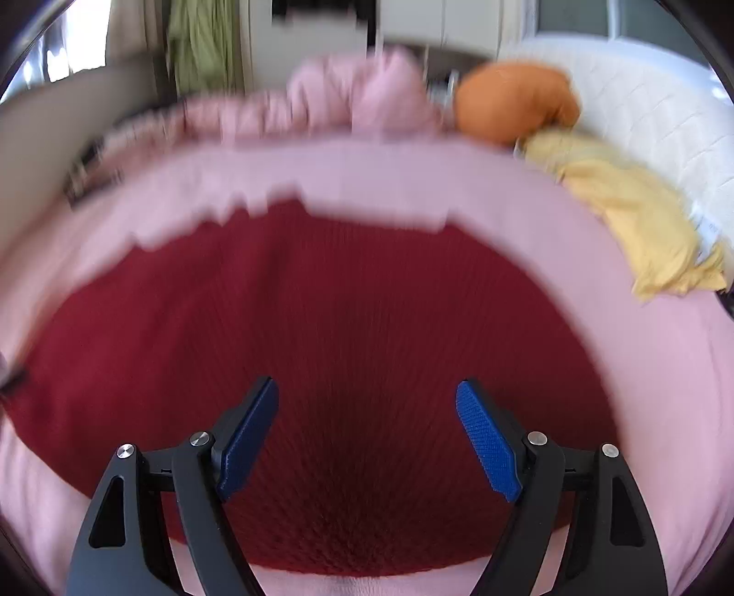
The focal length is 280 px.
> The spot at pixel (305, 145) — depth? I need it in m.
About 0.567 m
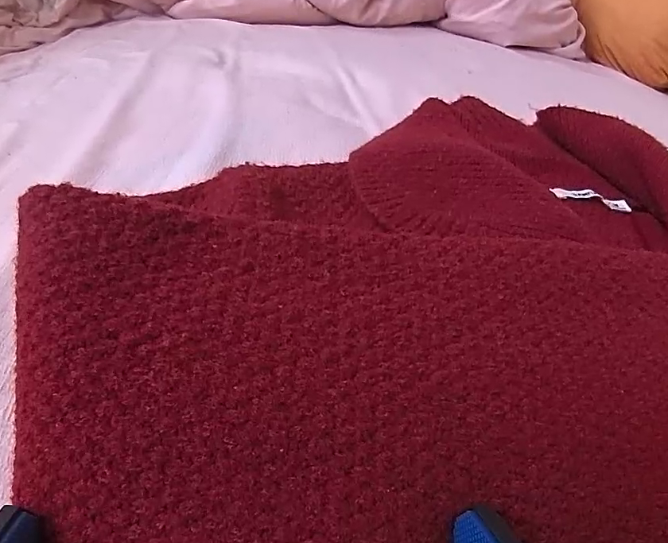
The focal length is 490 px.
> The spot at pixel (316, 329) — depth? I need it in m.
About 0.129 m
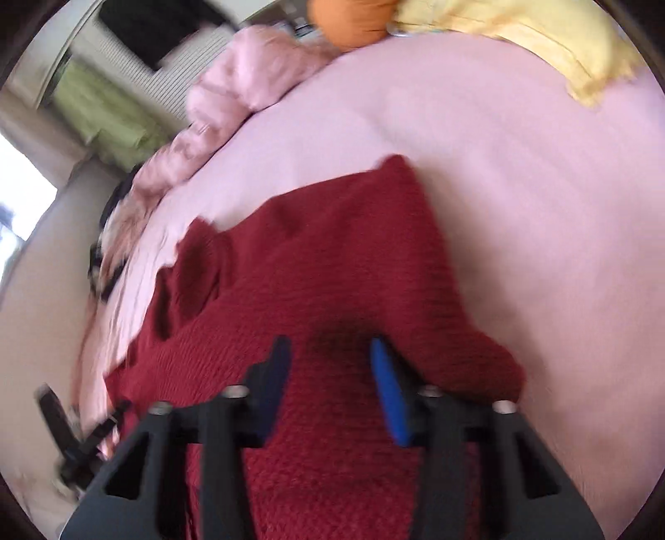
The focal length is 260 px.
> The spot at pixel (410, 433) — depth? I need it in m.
About 0.061 m
